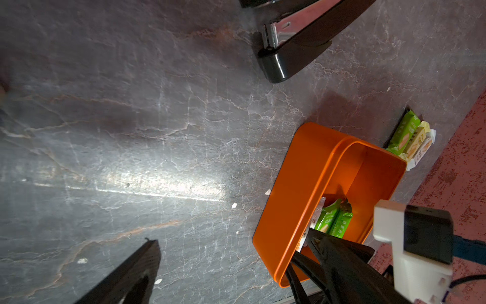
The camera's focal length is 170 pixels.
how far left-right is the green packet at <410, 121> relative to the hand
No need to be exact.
Something like 31 centimetres right.

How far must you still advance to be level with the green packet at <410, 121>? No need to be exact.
Estimated 23 centimetres.

